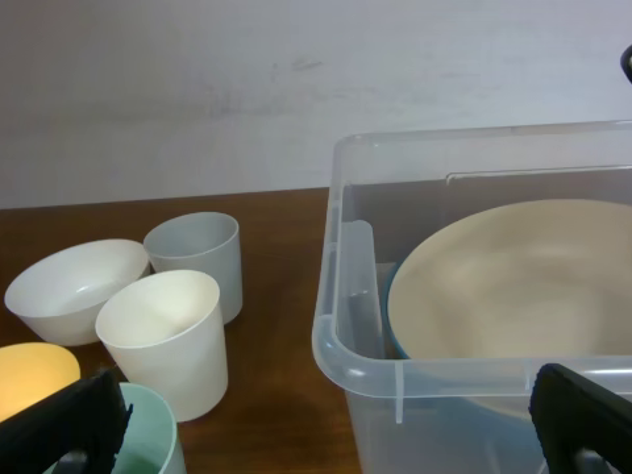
Q1. What's the distance to the surface at [317, 59] from the camera position? Measure in cm. Just the number.
A1. 55

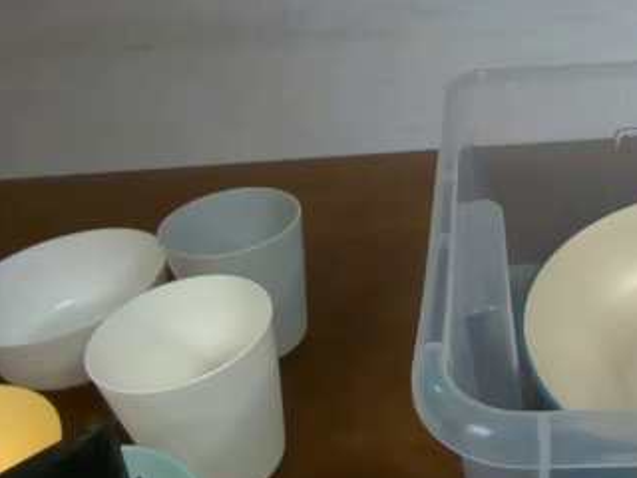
Q2. What's the distance to the surface at [267, 433] from the camera position? Measure in cm. Just the number.
A2. 31

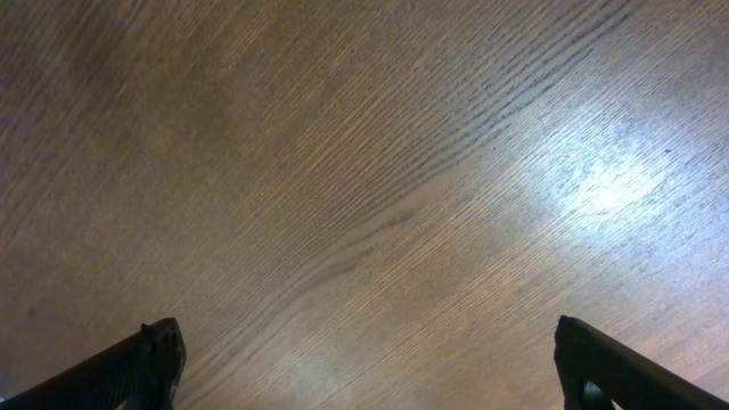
Q3. What's the distance to the surface at [553, 331] from the camera position? Measure in cm. Just the number.
A3. 28

